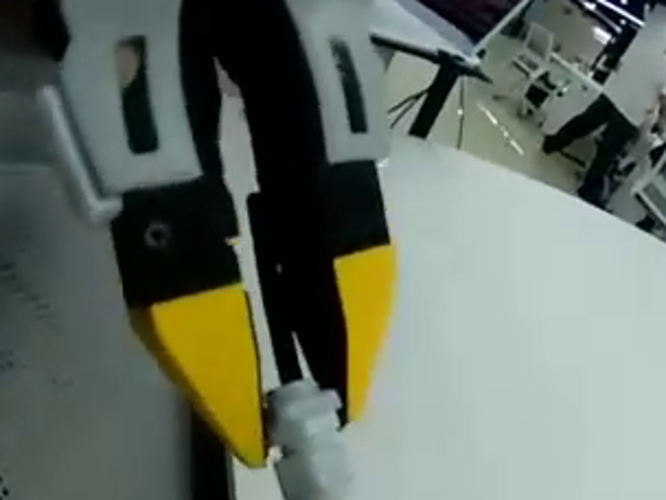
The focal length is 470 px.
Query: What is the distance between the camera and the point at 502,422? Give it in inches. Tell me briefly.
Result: 13 inches from the camera.
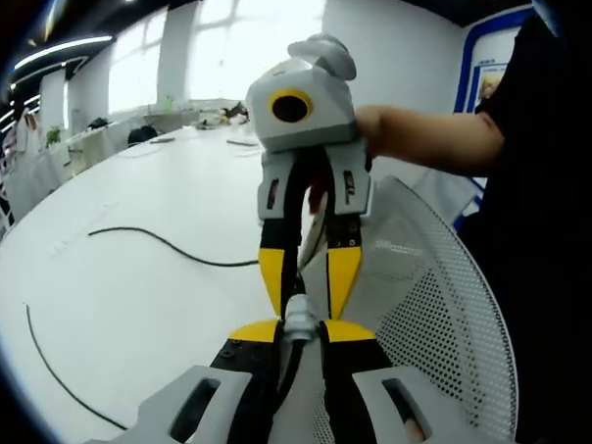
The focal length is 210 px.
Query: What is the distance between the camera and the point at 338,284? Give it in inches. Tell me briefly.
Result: 5 inches from the camera.
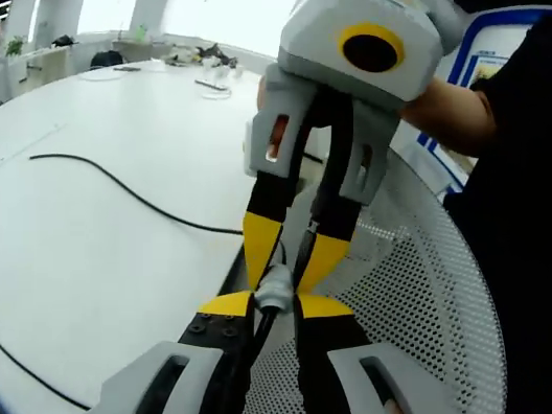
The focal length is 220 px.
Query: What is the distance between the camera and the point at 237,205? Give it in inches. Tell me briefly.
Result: 15 inches from the camera.
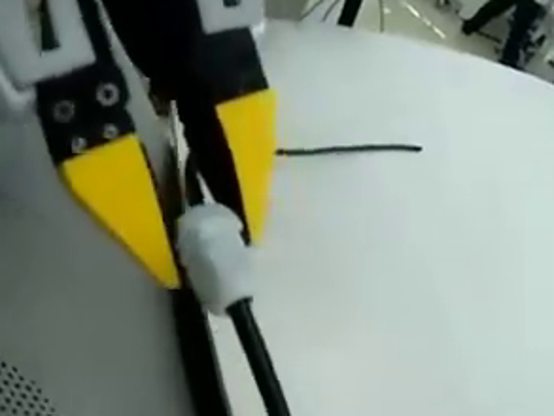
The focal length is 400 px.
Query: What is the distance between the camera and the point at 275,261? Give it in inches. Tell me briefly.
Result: 11 inches from the camera.
